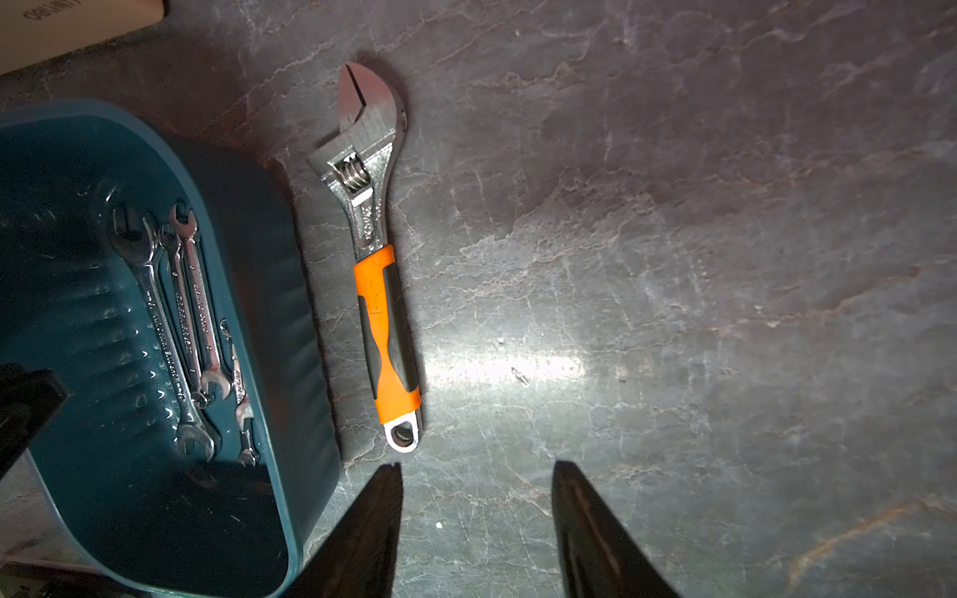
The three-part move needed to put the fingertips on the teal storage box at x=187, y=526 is 19.9 centimeters to the left, 15.0 centimeters down and 7.6 centimeters forward.
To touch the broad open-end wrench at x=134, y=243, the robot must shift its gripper 22.1 centimeters to the left, 1.8 centimeters up and 14.3 centimeters forward.
